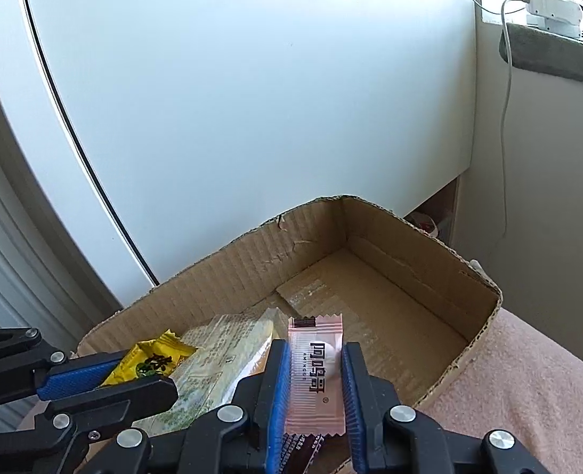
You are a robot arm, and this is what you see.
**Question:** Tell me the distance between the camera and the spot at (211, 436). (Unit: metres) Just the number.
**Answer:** 0.065

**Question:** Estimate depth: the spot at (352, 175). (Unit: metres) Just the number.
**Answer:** 0.412

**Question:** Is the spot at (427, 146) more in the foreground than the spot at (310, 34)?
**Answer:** No.

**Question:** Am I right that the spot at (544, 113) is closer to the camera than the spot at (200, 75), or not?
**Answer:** No.

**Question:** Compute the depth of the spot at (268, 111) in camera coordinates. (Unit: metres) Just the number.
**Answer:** 0.301

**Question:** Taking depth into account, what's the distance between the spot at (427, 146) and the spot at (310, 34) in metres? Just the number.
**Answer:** 0.291

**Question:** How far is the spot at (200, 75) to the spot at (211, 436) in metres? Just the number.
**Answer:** 0.263

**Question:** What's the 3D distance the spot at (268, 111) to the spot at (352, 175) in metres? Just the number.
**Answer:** 0.155

